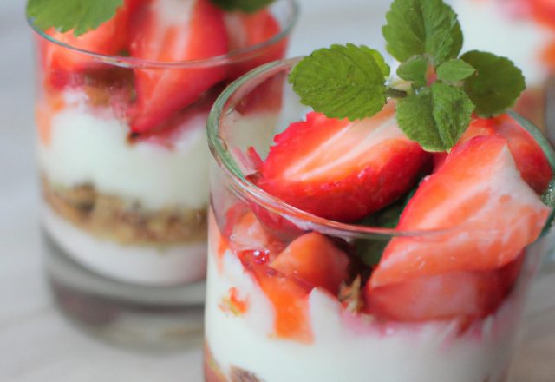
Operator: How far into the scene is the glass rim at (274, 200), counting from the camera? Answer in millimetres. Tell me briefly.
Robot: The z-distance from the camera to the glass rim at (274, 200) is 190 mm.
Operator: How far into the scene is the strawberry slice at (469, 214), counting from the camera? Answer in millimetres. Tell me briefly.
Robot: The z-distance from the camera to the strawberry slice at (469, 214) is 189 mm.
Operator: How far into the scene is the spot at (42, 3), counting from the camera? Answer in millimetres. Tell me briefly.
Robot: The z-distance from the camera to the spot at (42, 3) is 236 mm.
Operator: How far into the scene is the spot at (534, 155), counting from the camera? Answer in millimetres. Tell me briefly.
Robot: The z-distance from the camera to the spot at (534, 155) is 206 mm.
